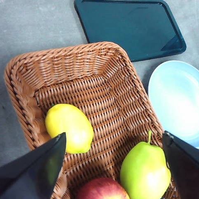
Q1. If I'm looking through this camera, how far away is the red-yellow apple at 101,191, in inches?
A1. 9 in or so.

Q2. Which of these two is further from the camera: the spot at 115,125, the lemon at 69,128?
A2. Probably the spot at 115,125.

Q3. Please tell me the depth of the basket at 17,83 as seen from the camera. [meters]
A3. About 0.26 m from the camera.

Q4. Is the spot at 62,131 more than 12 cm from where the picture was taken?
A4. yes

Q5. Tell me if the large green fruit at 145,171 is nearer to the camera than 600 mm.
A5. yes

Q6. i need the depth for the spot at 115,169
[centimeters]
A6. About 31 cm.

